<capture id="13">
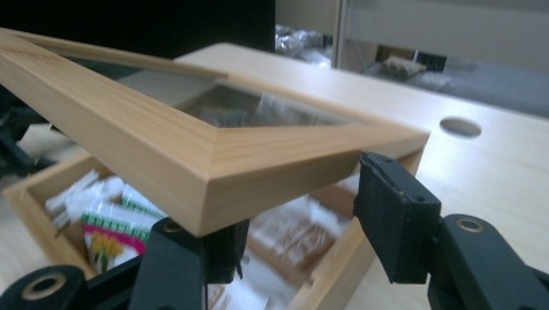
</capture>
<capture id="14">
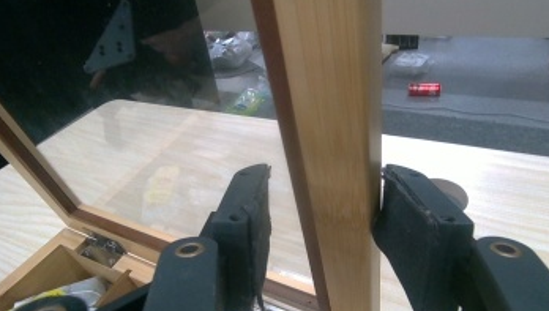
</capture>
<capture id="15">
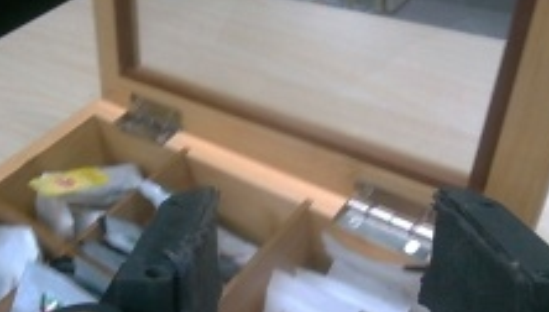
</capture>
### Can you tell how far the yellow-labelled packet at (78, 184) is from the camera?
Close to 254 millimeters.

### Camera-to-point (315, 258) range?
About 225 millimeters.

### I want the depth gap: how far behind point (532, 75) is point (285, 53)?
The gap is 71 millimeters.

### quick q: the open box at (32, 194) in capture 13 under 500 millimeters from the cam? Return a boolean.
True

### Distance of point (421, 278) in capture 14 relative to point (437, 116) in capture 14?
Best guess: 1572 millimeters.

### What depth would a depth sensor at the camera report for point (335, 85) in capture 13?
About 501 millimeters.

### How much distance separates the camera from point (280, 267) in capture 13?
About 191 millimeters from the camera.

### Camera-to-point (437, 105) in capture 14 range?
That's 1542 millimeters.

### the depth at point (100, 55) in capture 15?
I'd estimate 290 millimeters.

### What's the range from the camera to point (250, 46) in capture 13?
Close to 1399 millimeters.

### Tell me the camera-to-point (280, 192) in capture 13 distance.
Depth: 81 millimeters.

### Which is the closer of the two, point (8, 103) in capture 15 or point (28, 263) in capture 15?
Point (28, 263) in capture 15 is closest.

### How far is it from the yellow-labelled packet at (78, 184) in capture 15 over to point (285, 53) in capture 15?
Around 115 millimeters.

